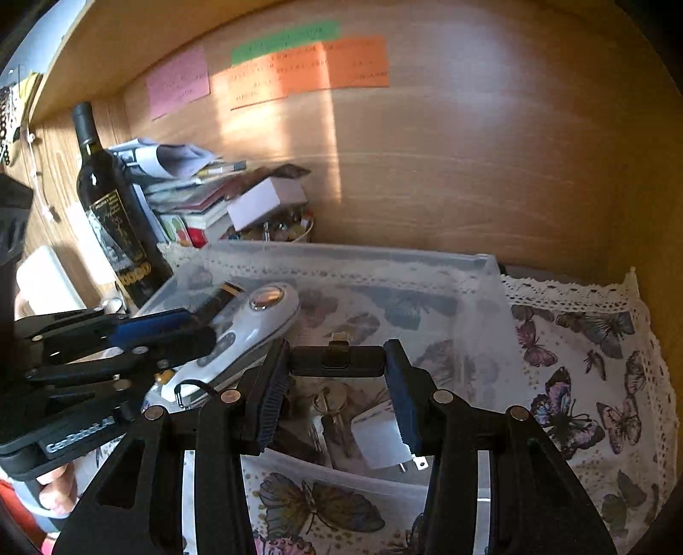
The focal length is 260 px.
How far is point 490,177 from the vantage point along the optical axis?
23.7 centimetres

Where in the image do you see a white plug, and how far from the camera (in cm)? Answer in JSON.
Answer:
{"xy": [384, 444], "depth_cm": 11.6}

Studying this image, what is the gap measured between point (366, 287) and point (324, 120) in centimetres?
19.3

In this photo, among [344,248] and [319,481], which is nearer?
[319,481]

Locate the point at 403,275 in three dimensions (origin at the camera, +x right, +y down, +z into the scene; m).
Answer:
(0.070, -0.008, 0.268)

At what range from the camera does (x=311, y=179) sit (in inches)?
12.15

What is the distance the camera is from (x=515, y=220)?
253 millimetres

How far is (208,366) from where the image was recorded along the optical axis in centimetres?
18.3

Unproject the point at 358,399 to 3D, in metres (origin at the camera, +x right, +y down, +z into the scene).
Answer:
(0.016, 0.082, 0.173)

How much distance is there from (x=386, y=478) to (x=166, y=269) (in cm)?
33.4

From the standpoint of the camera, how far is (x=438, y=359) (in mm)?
190

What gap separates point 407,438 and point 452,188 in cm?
27.0

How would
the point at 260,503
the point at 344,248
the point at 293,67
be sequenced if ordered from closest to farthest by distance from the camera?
the point at 260,503, the point at 344,248, the point at 293,67

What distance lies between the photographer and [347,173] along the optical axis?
292 mm

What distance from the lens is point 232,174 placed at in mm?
281

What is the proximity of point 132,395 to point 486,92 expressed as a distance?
0.344 metres

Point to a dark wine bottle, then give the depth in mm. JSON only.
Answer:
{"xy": [113, 213], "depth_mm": 205}

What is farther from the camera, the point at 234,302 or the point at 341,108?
the point at 341,108

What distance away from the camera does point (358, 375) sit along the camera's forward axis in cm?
10.8
